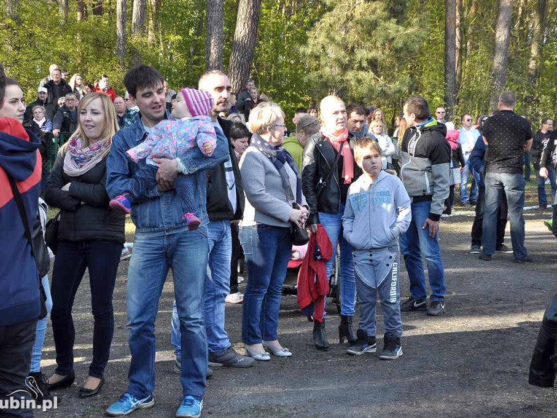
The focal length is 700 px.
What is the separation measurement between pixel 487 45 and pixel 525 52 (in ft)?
6.39

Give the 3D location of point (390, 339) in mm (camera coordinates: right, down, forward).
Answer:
(951, 1111, 6008)

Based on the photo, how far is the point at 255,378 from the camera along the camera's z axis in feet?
18.1

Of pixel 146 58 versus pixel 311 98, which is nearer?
pixel 146 58

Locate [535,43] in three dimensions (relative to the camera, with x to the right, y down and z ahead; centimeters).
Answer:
(1324, -848, 3644)

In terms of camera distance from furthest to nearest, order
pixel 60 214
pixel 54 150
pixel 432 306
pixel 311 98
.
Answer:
pixel 311 98 → pixel 54 150 → pixel 432 306 → pixel 60 214

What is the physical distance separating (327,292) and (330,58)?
26667 millimetres

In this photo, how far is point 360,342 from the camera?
243 inches

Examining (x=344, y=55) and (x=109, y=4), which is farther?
(x=344, y=55)

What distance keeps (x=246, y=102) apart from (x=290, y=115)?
1408 cm

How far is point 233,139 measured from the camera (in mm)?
7130

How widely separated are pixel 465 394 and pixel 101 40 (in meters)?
18.4

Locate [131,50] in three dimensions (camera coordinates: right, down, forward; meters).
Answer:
(-4.46, -4.81, 21.34)

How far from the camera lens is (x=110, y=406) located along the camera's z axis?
4.63m

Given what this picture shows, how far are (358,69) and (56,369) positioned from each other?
94.2ft

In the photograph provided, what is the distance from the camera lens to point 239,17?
16.9 meters

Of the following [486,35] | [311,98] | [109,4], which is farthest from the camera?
[486,35]

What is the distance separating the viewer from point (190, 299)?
454cm

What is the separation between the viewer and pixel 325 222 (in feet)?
21.5

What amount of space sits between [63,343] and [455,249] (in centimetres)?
803

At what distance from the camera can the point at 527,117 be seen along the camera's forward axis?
101 ft

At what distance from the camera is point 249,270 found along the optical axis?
588cm

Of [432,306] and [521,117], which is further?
[521,117]
